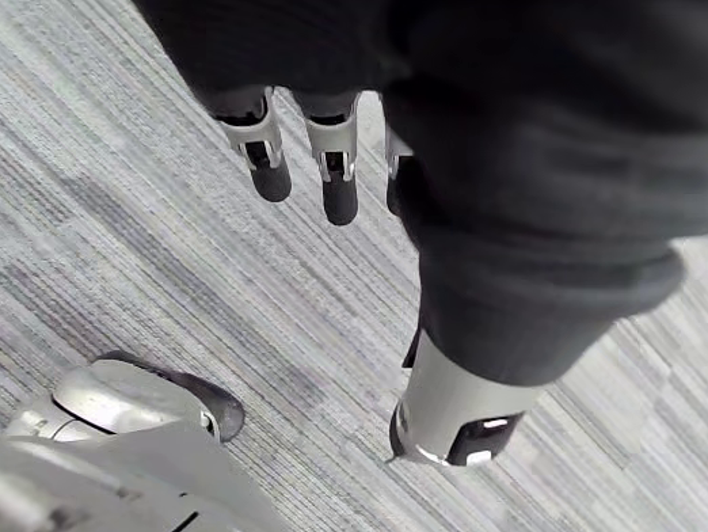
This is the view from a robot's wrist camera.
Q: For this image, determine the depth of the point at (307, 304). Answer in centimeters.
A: 57.8
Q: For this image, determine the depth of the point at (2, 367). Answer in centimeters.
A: 48.7
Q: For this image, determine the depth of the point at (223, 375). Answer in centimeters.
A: 54.2
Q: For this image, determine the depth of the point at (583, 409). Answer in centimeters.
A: 68.5
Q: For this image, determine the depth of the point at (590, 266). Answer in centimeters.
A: 6.9
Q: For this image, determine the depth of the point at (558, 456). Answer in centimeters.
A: 66.5
